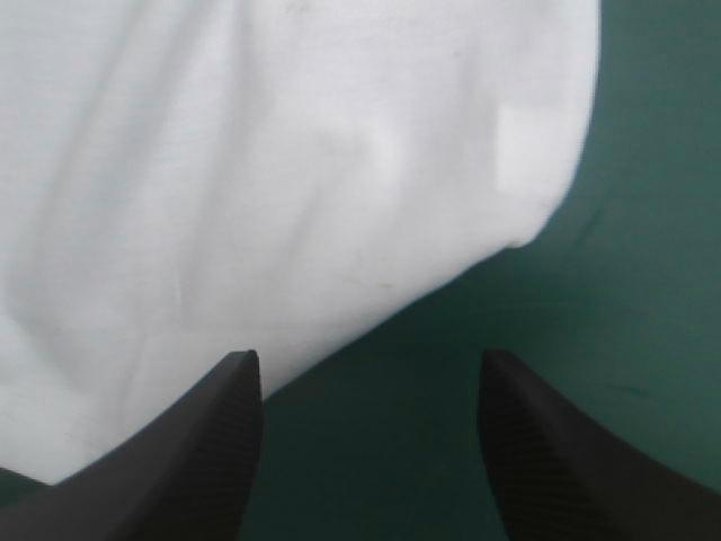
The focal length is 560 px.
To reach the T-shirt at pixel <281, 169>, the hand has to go left.
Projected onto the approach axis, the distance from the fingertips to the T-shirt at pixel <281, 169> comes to 4.9 cm.
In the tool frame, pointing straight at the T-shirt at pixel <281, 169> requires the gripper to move up.
